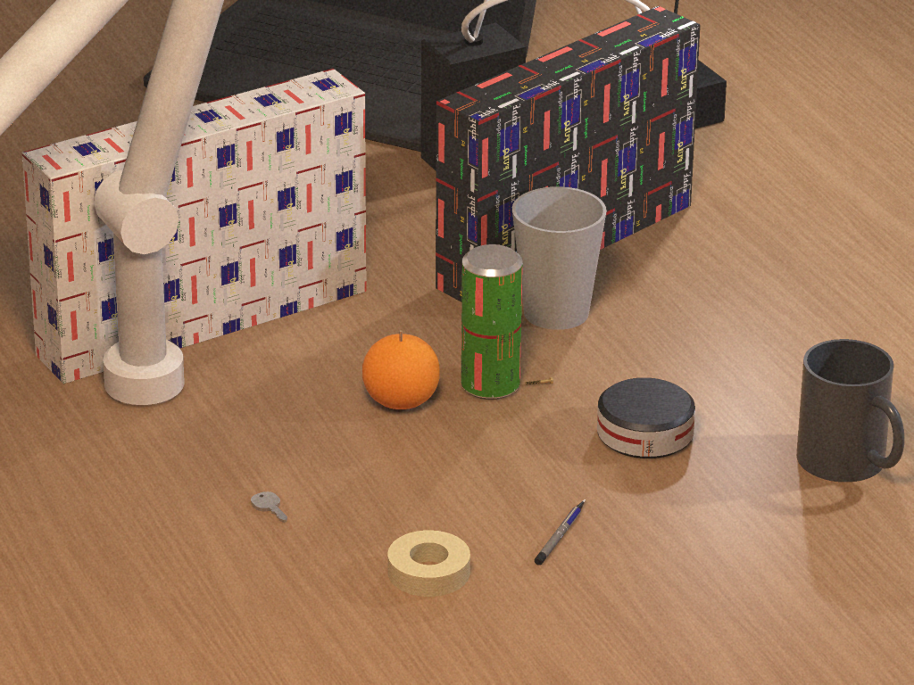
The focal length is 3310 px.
1. If I'm looking through this camera, how far away is the pen at x=559, y=533?
A: 10.8 m
B: 5.5 m
C: 2.8 m
C
2. What's the 3D distance the spot at pixel x=192, y=22 to the spot at pixel x=747, y=598?
A: 1.1 m
B: 0.7 m
B
3. distance camera the can at x=645, y=417
A: 2.9 m
B: 1.4 m
A
4. Depth estimate for the spot at pixel x=192, y=22, please.
A: 2.8 m
B: 9.8 m
C: 1.5 m
D: 5.2 m
A
5. What distance is there between the spot at pixel x=219, y=179 and the pen at x=559, y=533?
A: 0.5 m
B: 0.2 m
A
